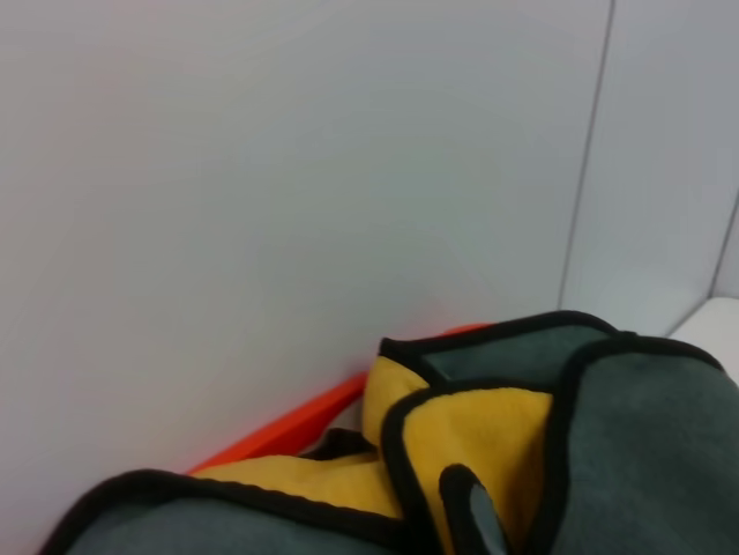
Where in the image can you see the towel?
[647, 439]

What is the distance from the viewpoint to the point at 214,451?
0.884ft
